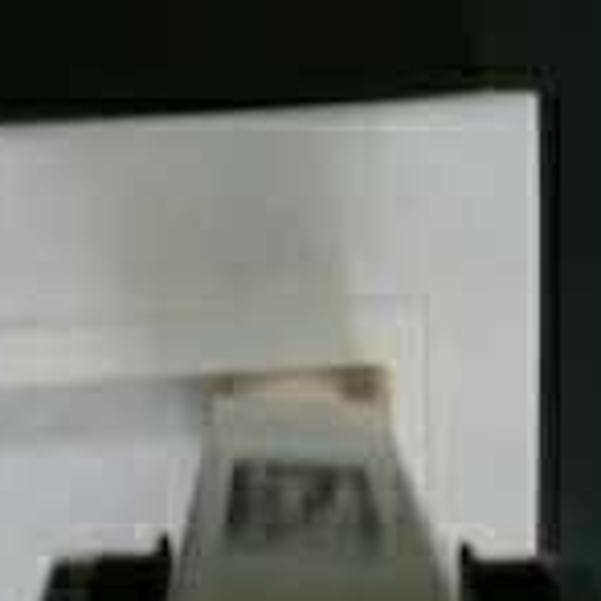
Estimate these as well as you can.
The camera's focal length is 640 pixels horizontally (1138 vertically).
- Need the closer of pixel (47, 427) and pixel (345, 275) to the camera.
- pixel (345, 275)
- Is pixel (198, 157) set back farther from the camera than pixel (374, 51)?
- nope
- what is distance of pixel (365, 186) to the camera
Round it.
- 5 in
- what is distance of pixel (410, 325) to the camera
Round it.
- 5 in
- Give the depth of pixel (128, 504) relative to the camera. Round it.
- 6 in
